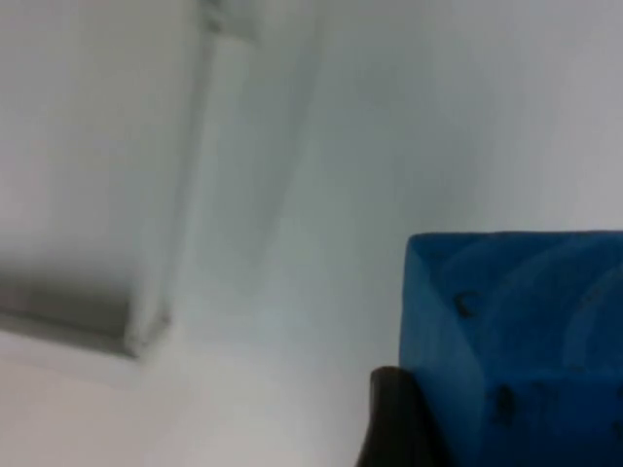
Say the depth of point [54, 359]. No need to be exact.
31 cm
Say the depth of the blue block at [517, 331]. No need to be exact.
9 cm
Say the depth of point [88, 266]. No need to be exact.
32 cm
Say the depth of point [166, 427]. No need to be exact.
32 cm
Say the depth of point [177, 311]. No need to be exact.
32 cm
